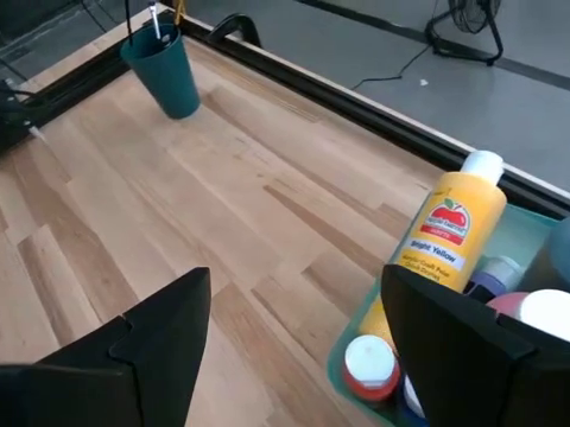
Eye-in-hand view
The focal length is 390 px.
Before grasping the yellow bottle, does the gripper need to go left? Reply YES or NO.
NO
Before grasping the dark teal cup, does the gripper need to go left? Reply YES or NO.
YES
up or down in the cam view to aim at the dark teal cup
up
